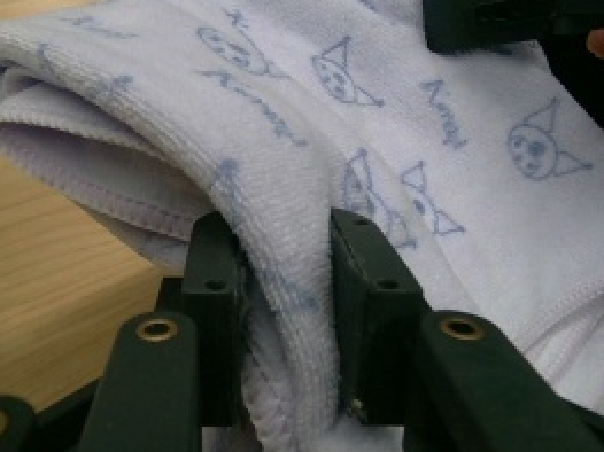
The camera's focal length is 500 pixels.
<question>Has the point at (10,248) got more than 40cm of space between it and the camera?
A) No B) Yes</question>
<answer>A</answer>
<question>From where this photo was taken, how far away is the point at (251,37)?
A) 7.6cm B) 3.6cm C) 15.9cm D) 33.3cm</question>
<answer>C</answer>
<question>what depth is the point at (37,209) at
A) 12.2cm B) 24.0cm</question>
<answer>B</answer>
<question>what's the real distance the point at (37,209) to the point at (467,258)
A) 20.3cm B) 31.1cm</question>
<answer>A</answer>
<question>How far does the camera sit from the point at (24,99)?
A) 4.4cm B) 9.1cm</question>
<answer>B</answer>
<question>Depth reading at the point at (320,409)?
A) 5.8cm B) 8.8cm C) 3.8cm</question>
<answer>B</answer>
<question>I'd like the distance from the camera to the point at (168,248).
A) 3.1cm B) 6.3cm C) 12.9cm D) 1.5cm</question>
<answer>C</answer>
